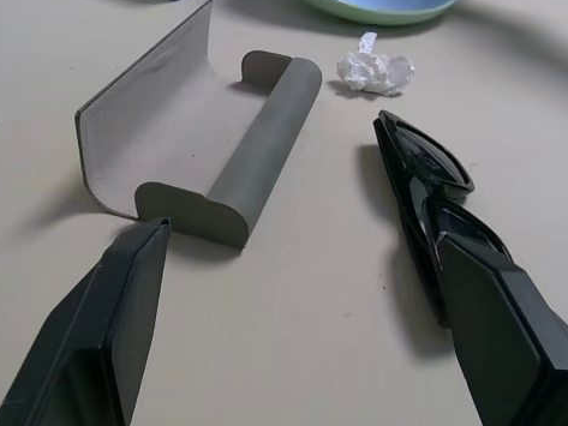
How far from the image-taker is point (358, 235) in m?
0.242

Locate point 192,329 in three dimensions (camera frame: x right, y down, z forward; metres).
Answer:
(-0.037, 0.047, 0.190)

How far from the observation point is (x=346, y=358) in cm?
18.9

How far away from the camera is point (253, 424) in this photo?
165mm

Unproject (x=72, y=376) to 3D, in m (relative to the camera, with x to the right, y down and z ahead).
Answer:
(-0.034, 0.026, 0.074)

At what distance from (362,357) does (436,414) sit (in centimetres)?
3.3

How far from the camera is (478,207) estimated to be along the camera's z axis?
0.271m

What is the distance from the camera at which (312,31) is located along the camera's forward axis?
43.1 centimetres

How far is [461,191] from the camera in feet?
0.874

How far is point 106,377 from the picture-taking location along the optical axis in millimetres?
79

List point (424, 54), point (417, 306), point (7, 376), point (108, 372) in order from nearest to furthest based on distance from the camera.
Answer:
point (108, 372) < point (7, 376) < point (417, 306) < point (424, 54)

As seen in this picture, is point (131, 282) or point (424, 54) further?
point (424, 54)

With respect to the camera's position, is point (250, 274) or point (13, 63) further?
point (13, 63)

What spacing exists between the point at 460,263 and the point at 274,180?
0.518 ft

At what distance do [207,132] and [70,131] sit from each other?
0.271 feet

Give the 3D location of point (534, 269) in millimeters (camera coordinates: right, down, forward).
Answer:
(123, 28, 238)

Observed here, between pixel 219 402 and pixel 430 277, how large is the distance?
0.360 feet

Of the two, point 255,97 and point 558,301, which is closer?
point 558,301

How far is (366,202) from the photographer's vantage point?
264 millimetres

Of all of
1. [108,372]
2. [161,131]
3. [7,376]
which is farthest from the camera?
[161,131]

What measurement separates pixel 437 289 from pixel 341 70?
0.210m

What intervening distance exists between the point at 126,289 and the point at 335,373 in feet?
0.383

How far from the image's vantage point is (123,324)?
0.084 metres
